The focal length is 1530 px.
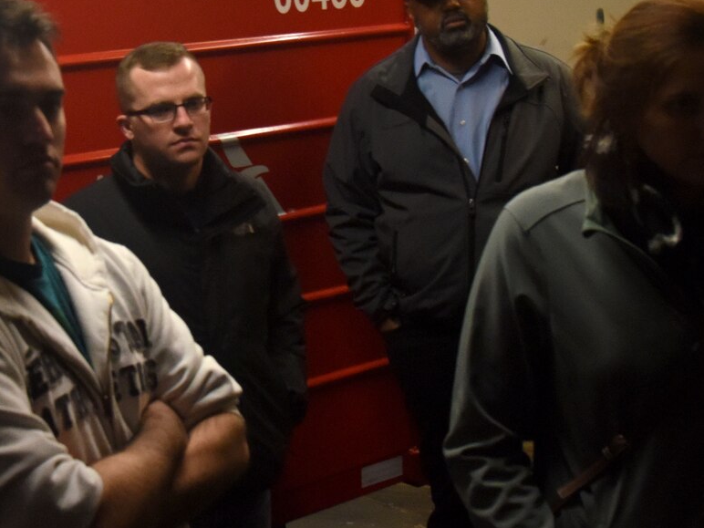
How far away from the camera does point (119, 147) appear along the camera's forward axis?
12.9 feet

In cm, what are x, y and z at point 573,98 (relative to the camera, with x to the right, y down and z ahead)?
(62, -46, 426)

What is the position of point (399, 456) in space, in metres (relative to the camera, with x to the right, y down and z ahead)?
(0.15, 0.58, 4.61)

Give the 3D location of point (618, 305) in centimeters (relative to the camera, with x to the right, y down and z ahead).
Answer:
(38, 6, 213)

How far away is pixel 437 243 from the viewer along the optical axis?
3999 mm

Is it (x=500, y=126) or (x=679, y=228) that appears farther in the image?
(x=500, y=126)

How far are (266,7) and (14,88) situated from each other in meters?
2.35

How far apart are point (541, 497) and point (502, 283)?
318mm

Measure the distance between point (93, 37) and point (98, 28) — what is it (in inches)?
1.1

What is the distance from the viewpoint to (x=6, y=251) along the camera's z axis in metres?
2.05

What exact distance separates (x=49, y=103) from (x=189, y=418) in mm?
486

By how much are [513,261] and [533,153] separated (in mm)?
1880

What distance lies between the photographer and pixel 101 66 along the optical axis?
3.97 m

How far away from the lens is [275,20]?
4.42 metres

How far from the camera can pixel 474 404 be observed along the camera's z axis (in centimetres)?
224

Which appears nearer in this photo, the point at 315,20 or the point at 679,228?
the point at 679,228

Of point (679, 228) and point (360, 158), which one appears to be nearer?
point (679, 228)

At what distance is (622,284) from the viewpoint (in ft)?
7.03

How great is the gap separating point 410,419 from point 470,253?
625mm

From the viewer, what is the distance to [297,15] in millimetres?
4487

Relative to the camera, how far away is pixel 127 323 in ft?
7.21
